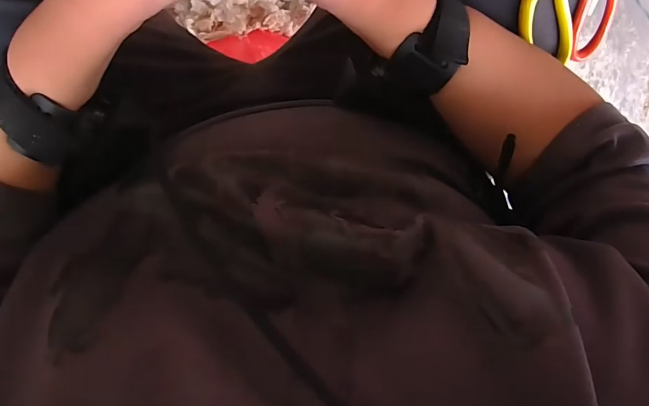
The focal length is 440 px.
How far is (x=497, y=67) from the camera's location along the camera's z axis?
0.24 meters

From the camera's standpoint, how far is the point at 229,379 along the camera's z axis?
142mm

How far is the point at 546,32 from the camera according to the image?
0.908 feet

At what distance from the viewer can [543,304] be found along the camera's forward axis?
147 millimetres

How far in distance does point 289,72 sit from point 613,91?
102.9 centimetres

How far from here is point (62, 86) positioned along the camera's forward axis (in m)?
0.19

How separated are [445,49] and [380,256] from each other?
0.393 ft

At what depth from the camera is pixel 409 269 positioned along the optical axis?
0.596 ft

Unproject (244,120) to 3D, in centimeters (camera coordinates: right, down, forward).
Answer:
(-5.1, -5.1, 26.7)

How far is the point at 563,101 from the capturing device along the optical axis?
24.4 cm

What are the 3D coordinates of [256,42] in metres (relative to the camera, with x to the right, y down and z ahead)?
(-0.106, -0.249, 0.640)

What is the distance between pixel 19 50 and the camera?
0.17 metres

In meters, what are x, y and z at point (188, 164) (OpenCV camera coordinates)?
(-0.074, -0.020, 0.229)

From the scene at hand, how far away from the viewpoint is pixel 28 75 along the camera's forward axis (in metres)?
0.18
